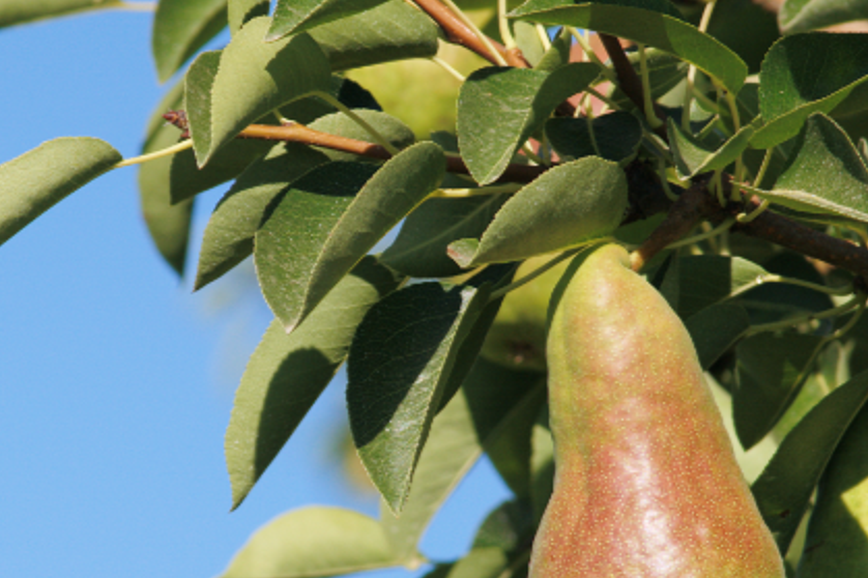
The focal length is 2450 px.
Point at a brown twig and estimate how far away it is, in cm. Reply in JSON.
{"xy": [355, 148], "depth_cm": 51.1}
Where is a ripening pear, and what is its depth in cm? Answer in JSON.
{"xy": [645, 527], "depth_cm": 47.0}
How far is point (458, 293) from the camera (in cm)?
50.6
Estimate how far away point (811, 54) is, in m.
0.496
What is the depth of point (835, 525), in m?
0.533
